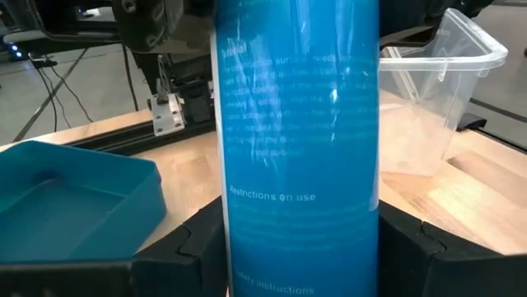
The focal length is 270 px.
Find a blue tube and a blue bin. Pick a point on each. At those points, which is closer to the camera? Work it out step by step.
Blue tube: pixel (295, 46), depth ≈ 6.0 cm
Blue bin: pixel (83, 209), depth ≈ 34.1 cm
Comparison: 6.0 < 34.1
Answer: blue tube
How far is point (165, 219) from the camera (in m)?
0.316
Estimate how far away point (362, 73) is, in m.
0.065
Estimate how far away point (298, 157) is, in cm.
6.3
